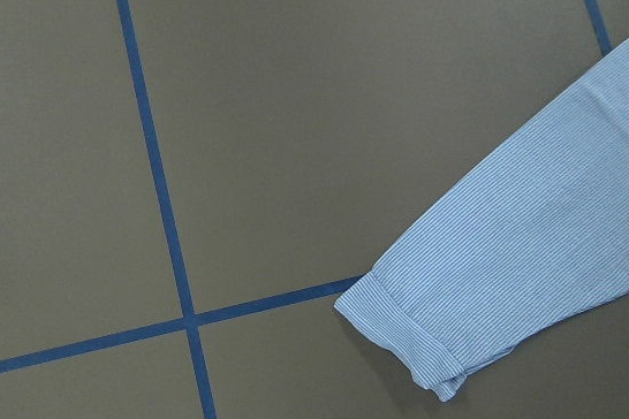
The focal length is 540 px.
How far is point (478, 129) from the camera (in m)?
0.453
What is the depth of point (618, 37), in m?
0.459
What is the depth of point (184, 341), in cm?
44.0
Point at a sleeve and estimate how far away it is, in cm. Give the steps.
Pixel: (532, 242)
Opposite edges: (483, 161), (603, 302)
Apparent size = √((603 − 483)² + (302 − 161)²) = 185 px
Real size ≈ 14.8 cm
Distance = focal length × real size ÷ apparent size = 540 × 14.8 ÷ 185 = 43.2 cm
